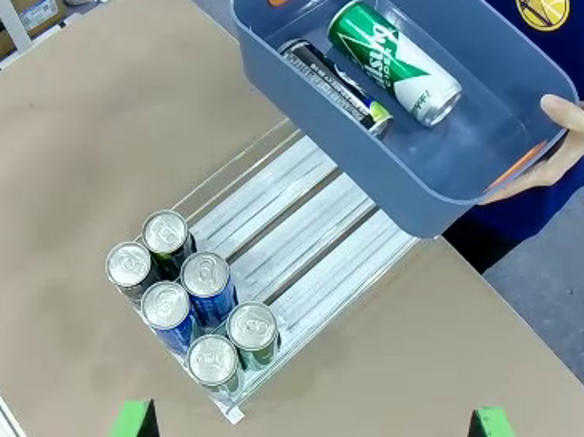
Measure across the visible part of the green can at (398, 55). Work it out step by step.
True size: about 5.0 cm
Edges: (376, 81), (412, 41)
Size in pixels = sqrt((412 - 376)^2 + (81 - 41)^2) = 54 px
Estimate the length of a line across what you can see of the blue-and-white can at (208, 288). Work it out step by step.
True size: about 4.7 cm
Edges: (190, 297), (231, 278)
Size in pixels = sqrt((231 - 190)^2 + (297 - 278)^2) = 45 px
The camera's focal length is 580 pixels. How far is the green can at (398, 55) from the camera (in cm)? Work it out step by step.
Depth = focal length * true size / size in pixels = 580 * 5.0 / 54 = 53.7 cm
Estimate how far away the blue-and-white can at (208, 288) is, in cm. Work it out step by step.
Depth = focal length * true size / size in pixels = 580 * 4.7 / 45 = 60.6 cm
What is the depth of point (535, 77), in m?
0.48
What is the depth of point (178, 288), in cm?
58.8
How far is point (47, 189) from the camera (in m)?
0.78
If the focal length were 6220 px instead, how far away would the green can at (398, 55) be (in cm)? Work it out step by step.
Depth = focal length * true size / size in pixels = 6220 * 5.0 / 54 = 575.9 cm
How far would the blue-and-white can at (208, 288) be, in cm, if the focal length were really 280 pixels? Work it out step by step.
Depth = focal length * true size / size in pixels = 280 * 4.7 / 45 = 29.2 cm
